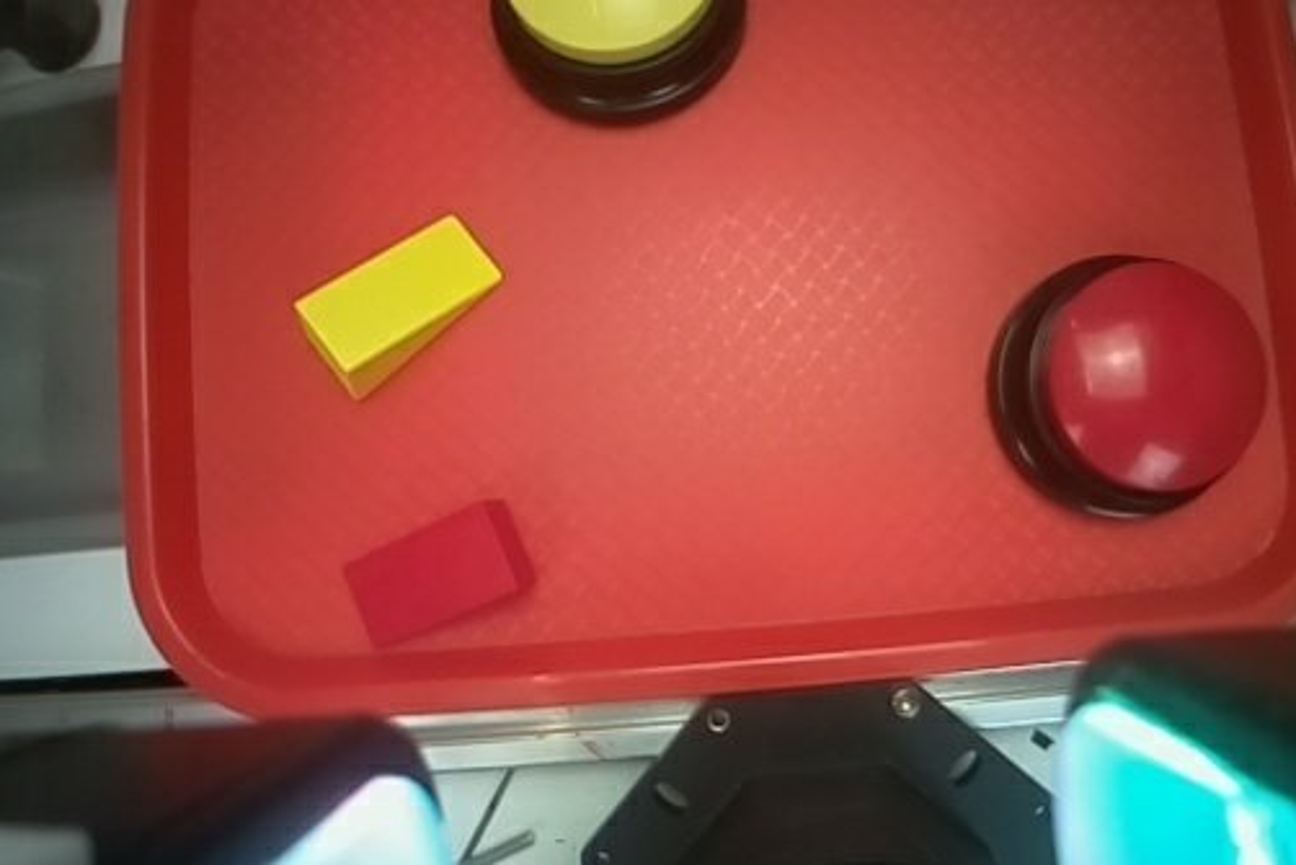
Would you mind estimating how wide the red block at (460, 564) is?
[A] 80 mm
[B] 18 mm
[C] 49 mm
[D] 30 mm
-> D
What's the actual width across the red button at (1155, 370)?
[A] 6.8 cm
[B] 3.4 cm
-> A
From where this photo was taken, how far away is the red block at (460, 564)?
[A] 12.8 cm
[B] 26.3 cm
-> B
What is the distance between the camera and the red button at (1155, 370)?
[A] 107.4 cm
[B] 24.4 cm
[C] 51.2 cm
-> B
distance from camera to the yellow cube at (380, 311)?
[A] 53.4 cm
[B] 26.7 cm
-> B
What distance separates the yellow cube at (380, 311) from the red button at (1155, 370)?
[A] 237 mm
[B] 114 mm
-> A
